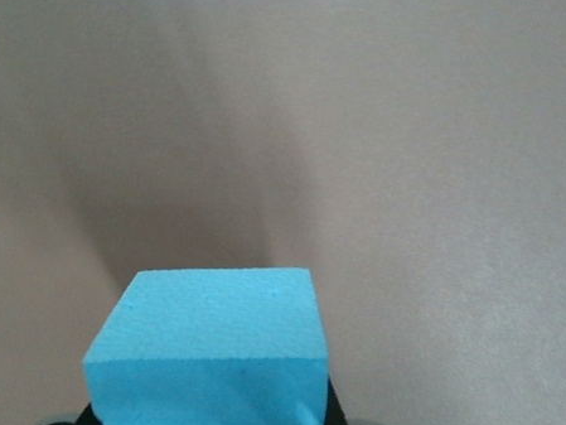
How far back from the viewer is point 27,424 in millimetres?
235

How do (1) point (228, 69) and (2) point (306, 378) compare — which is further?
(1) point (228, 69)

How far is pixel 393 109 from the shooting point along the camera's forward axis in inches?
7.62

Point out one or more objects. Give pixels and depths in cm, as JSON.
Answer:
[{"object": "light blue foam cube", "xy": [211, 382], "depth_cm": 11.4}]

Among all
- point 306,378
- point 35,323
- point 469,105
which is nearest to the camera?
point 306,378

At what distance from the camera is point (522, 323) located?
0.677 feet

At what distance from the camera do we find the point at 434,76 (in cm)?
19.0

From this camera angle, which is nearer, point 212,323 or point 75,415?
point 212,323

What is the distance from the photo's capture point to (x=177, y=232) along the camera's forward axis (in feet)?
0.69

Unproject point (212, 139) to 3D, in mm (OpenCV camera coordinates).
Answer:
(-29, -30, 201)

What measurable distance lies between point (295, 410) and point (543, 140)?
0.14 metres

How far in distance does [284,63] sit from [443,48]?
60 mm

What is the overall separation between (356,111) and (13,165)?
0.15m

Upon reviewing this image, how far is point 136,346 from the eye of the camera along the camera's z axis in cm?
11.9

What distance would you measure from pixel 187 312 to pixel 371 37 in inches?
4.90

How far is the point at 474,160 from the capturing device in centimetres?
19.5

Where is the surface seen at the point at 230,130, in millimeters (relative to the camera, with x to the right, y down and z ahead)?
(-22, -33, 200)

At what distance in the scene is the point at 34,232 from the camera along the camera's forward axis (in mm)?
215
